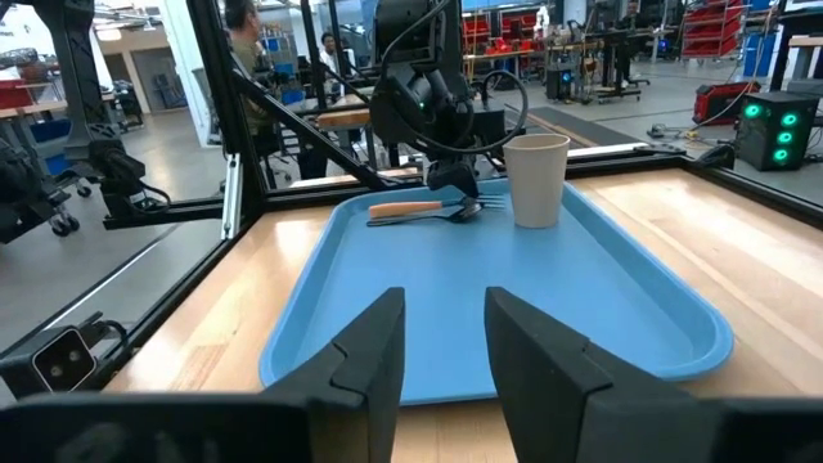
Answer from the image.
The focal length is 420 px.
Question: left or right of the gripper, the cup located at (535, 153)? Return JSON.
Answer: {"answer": "right"}

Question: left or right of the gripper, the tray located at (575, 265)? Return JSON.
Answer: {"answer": "right"}

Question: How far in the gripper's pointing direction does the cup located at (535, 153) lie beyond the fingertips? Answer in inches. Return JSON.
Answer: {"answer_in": 15.0}

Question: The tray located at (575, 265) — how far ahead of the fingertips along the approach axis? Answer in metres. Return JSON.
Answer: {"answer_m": 0.292}

